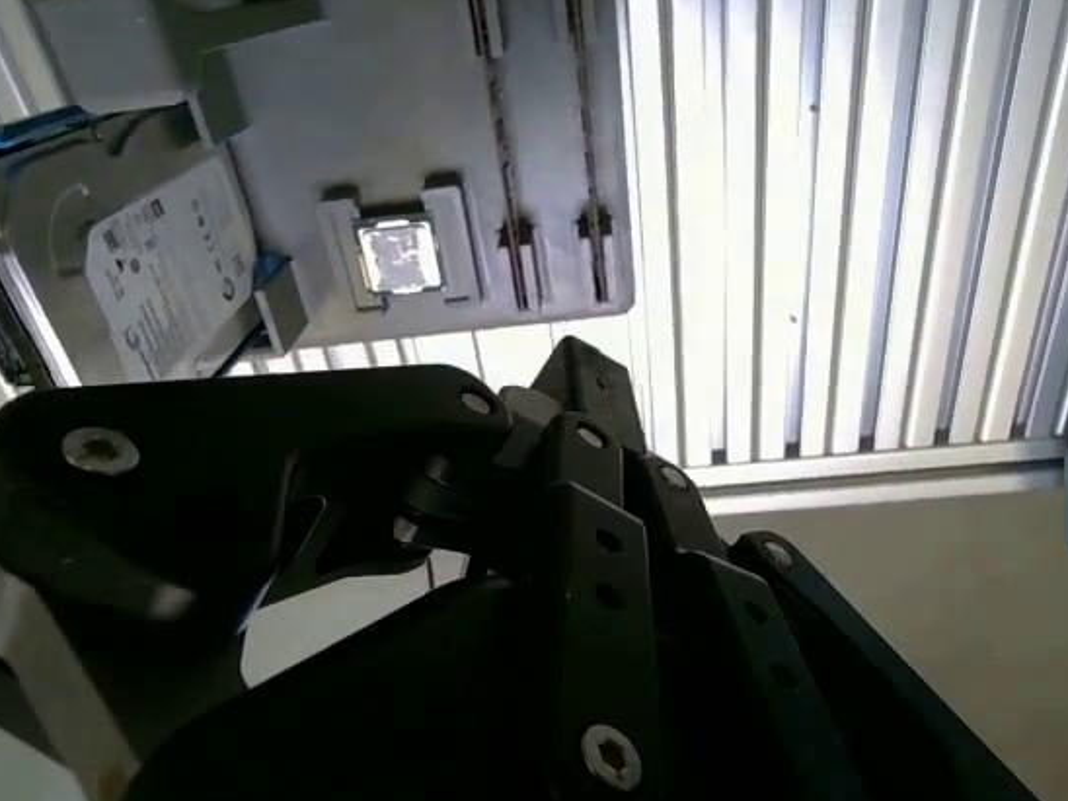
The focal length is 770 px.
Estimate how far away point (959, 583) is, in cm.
47.4
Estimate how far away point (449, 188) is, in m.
0.332
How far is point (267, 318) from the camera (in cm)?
33.9
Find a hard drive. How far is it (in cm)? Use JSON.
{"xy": [162, 281], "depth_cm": 27.8}
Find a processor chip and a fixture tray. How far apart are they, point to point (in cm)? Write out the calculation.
Processor chip: at (396, 254), depth ≈ 34.7 cm
Fixture tray: at (377, 86), depth ≈ 32.0 cm
Offset across the image ≈ 6.4 cm
Depth offset = 34.7 - 32.0 = 2.7 cm
Total distance = sqrt(offset across the image^2 + depth offset^2) = sqrt(6.4^2 + 2.7^2) = 6.9 cm
